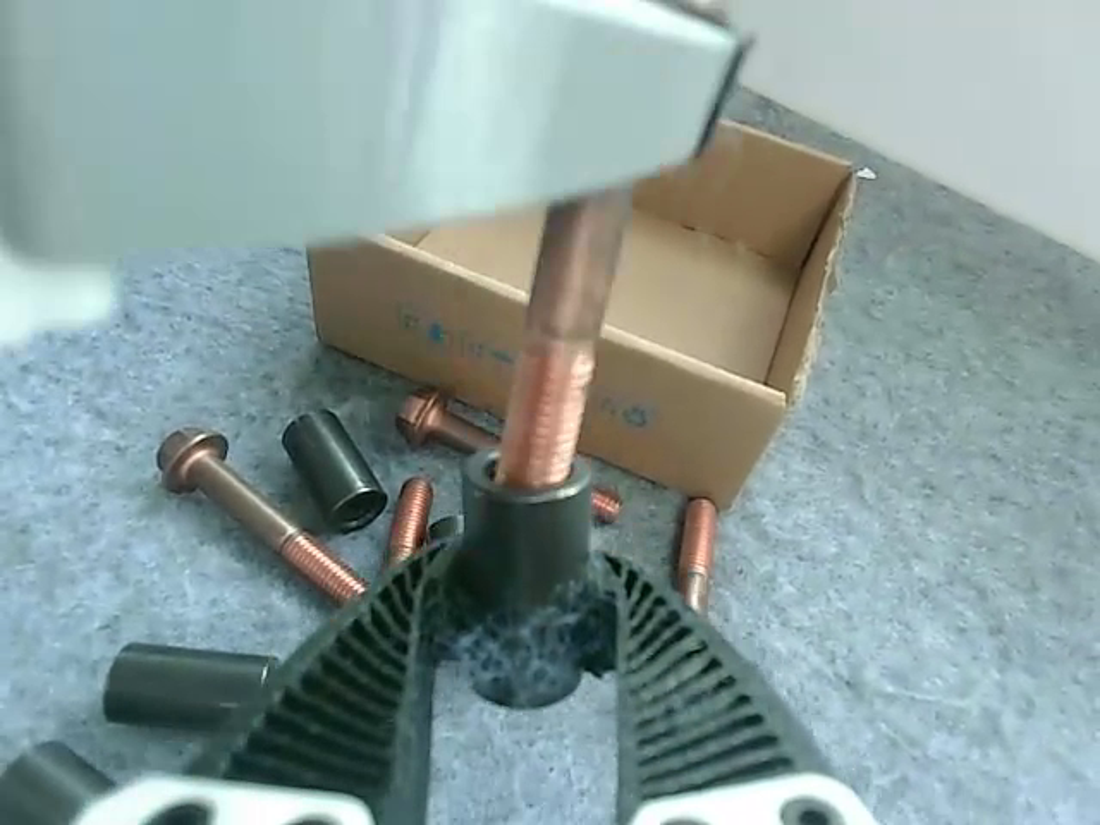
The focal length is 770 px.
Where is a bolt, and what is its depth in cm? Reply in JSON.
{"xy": [193, 464], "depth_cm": 21.9}
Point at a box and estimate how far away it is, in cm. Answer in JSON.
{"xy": [724, 282], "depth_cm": 33.2}
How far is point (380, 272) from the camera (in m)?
0.234
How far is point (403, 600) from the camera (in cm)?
10.7
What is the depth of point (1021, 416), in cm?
30.7
